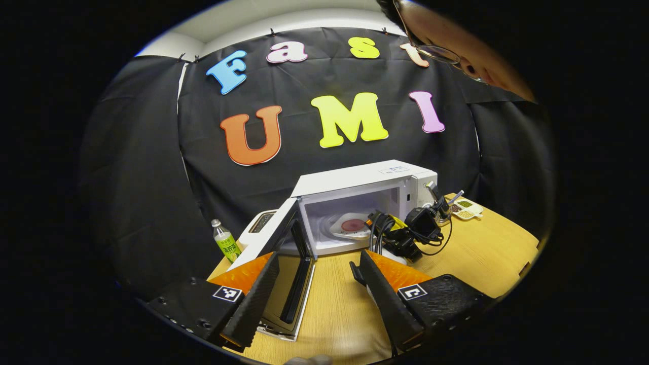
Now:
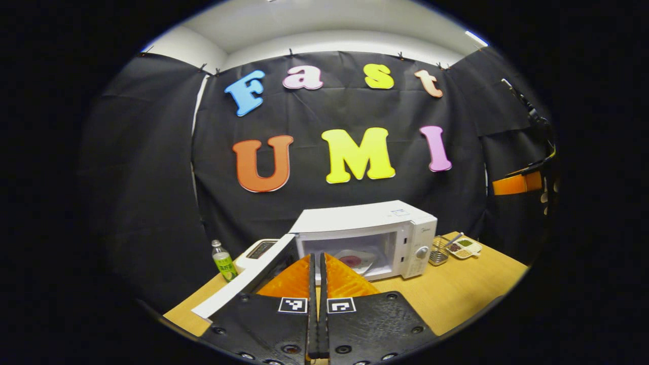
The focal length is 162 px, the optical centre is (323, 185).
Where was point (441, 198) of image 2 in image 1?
[436, 160]
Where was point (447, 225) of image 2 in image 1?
[444, 187]
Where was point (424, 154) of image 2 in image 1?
[416, 117]
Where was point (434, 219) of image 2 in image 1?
[434, 174]
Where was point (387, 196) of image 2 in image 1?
[382, 157]
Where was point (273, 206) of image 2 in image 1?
[268, 178]
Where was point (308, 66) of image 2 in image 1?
[290, 42]
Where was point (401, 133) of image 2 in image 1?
[391, 97]
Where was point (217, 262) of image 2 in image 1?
[220, 244]
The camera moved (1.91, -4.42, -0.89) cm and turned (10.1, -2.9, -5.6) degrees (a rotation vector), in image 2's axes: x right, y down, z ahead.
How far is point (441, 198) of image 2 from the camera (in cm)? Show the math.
In image 1: (436, 160)
Lens distortion: too large to triangulate
Depth by eye ≈ 70.7 cm
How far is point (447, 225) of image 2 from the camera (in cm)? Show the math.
In image 1: (444, 187)
Lens distortion: too large to triangulate
Depth by eye ≈ 70.0 cm
